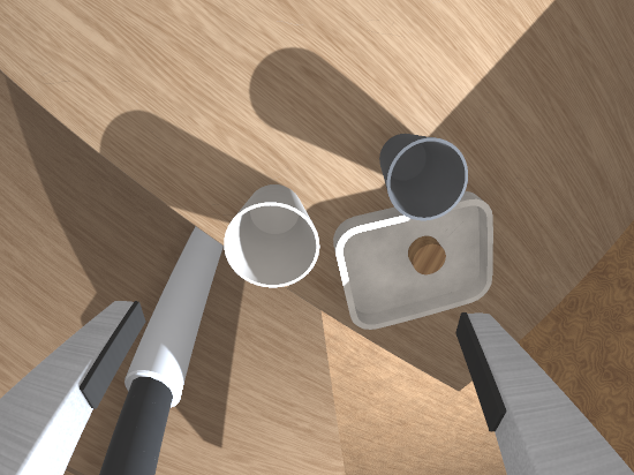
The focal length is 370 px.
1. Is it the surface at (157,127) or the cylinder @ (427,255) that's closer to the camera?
The surface at (157,127).
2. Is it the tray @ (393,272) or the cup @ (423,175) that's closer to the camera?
The cup.
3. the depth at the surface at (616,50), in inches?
13.2 in.
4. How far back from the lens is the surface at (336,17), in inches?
12.6 in.
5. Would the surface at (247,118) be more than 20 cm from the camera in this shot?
Yep.
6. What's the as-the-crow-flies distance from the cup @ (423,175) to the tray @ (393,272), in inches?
5.0 in.
